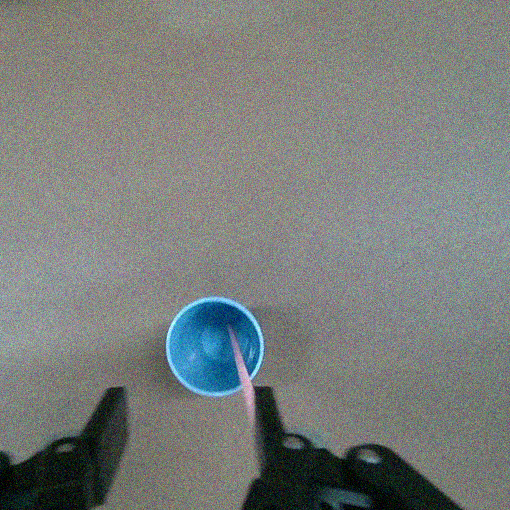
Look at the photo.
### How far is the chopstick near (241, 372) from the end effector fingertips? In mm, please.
Around 197 millimeters

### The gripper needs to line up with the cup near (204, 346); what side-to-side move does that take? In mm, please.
1 millimeter to the right

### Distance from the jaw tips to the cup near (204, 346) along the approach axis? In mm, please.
Around 256 millimeters

